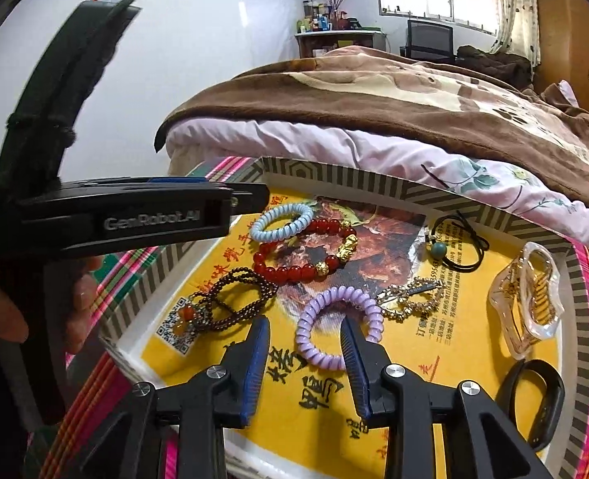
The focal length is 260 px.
For this image, determine the depth of the rhinestone clip @ (x=409, y=298).
(A) 16 cm
(B) 7 cm
Answer: (A) 16 cm
Is distance camera to the box @ (x=450, y=196) smaller than 10 cm?
(A) Yes
(B) No
Answer: (B) No
How far away does the teal bead @ (x=438, y=250) sit from the point where this was shot?
(A) 17 cm
(B) 11 cm
Answer: (A) 17 cm
Depth-wise, which is further back, the spot at (x=384, y=190) or the spot at (x=468, y=273)?
(A) the spot at (x=468, y=273)
(B) the spot at (x=384, y=190)
Answer: (B) the spot at (x=384, y=190)
Estimate the real-world distance between the teal bead @ (x=438, y=250) and the spot at (x=210, y=229).
(A) 7 cm
(B) 16 cm
(C) 4 cm
(D) 33 cm
Answer: (B) 16 cm
Does the spot at (x=289, y=131) fall at a range of less than 120 cm from the camera?
(A) Yes
(B) No
Answer: (A) Yes
In terms of depth, which comes first from the camera: the spot at (x=210, y=229) or the spot at (x=362, y=276)?
(A) the spot at (x=210, y=229)
(B) the spot at (x=362, y=276)
Answer: (A) the spot at (x=210, y=229)
So how far away from us is the spot at (x=320, y=406) in this picture?
(A) 24 cm
(B) 12 cm
Answer: (B) 12 cm
